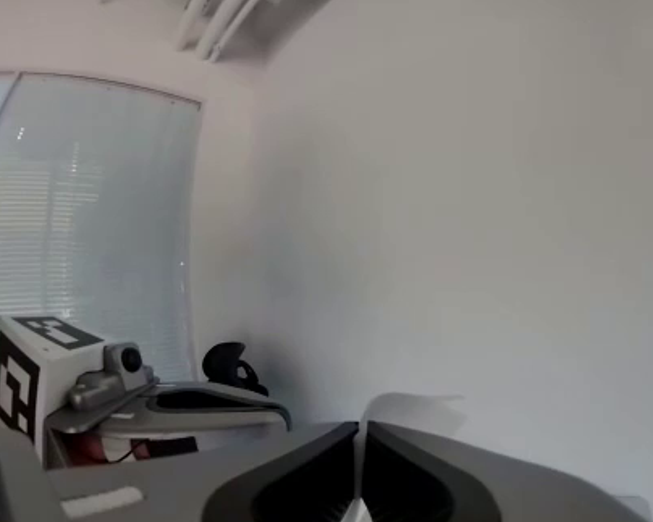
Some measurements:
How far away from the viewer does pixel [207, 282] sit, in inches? 47.1 inches.
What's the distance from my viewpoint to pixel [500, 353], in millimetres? 374 millimetres.
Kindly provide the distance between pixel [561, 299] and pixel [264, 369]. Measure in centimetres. 113.5 centimetres.
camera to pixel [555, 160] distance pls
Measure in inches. 12.7 inches.
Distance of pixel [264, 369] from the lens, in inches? 42.1 inches.
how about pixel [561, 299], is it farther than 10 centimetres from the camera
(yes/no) Yes.
